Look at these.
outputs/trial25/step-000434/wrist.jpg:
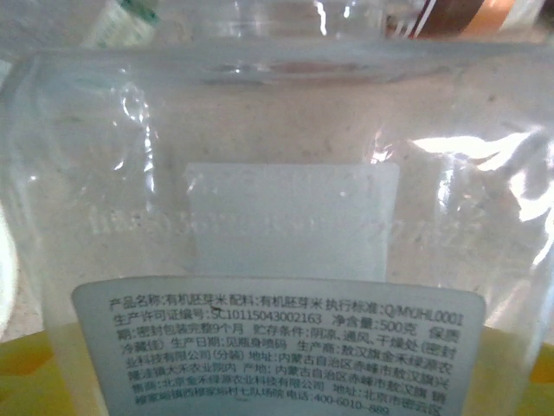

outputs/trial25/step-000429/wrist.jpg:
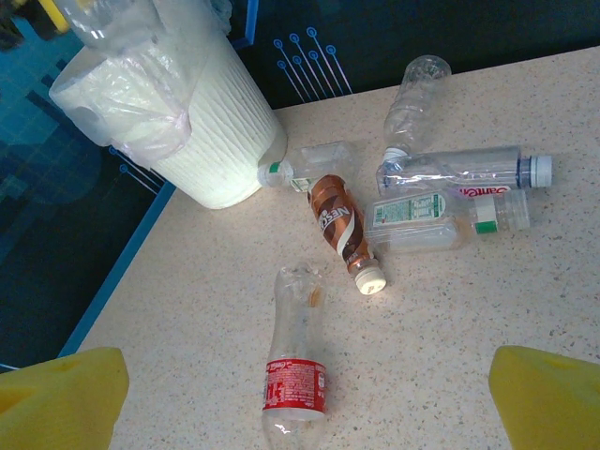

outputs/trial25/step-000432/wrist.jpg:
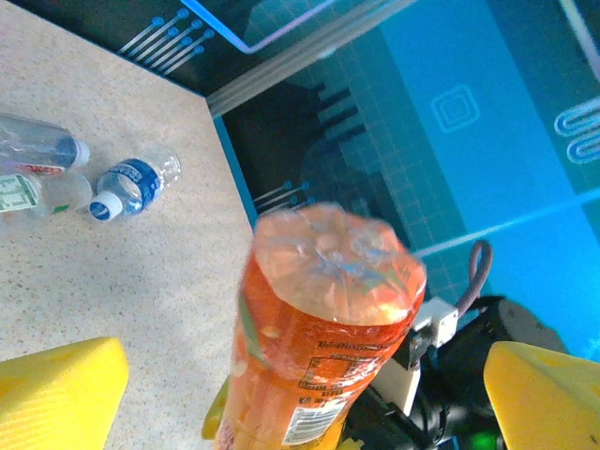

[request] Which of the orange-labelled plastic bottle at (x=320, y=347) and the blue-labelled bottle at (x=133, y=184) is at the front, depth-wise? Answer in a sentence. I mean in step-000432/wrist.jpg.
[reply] Depth-wise, of the orange-labelled plastic bottle at (x=320, y=347) and the blue-labelled bottle at (x=133, y=184), the nearer is the orange-labelled plastic bottle.
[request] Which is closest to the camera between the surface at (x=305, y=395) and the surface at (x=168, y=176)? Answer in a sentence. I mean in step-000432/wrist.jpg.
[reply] The nearer to the camera, of the surface at (x=305, y=395) and the surface at (x=168, y=176), is the surface at (x=305, y=395).
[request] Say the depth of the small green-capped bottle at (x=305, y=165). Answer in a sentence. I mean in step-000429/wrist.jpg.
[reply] The small green-capped bottle at (x=305, y=165) lies at roughly 540 mm from the camera.
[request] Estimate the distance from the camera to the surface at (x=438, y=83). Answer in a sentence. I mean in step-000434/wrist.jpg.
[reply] The distance from the camera to the surface at (x=438, y=83) is 151 mm.
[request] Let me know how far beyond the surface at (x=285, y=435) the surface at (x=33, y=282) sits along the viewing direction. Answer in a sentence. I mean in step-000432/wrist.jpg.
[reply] Relative to the surface at (x=285, y=435), the surface at (x=33, y=282) is further back by 209 mm.
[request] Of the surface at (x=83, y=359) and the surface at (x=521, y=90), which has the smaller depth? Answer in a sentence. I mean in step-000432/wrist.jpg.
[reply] Between the surface at (x=83, y=359) and the surface at (x=521, y=90), the one that comes first in depth is the surface at (x=83, y=359).
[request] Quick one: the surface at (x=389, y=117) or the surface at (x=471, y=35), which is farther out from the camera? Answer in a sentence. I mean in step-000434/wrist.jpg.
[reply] Comparing the surface at (x=389, y=117) and the surface at (x=471, y=35), the more distant object is the surface at (x=389, y=117).
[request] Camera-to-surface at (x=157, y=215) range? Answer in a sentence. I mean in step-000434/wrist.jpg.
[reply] Measured from the camera, the surface at (x=157, y=215) is 177 mm away.
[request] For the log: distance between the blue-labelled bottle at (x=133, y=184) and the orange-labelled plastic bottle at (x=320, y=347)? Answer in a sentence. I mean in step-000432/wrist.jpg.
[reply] Measured point to point, the blue-labelled bottle at (x=133, y=184) and the orange-labelled plastic bottle at (x=320, y=347) are 402 mm apart.
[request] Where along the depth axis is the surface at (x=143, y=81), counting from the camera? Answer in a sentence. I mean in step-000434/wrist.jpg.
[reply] The range from the camera to the surface at (x=143, y=81) is 167 mm.
